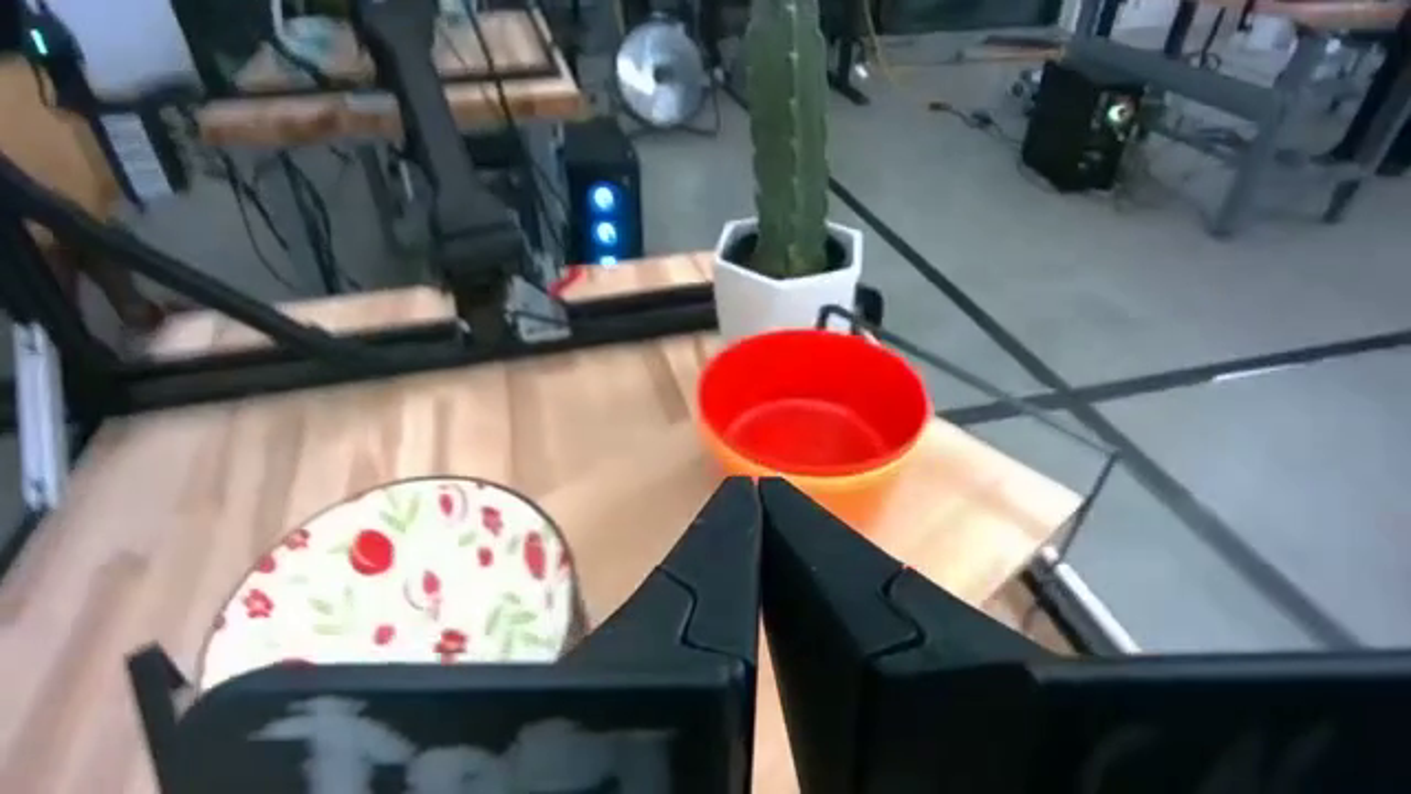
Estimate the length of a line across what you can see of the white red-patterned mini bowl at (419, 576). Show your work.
Physical size ≈ 11.4 cm
Edge pixels: (236, 590), (570, 562)
Apparent size = √((570 - 236)² + (590 - 562)²) = 335 px
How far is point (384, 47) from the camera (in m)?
0.675
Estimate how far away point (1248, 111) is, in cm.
287.3
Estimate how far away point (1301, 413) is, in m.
2.060
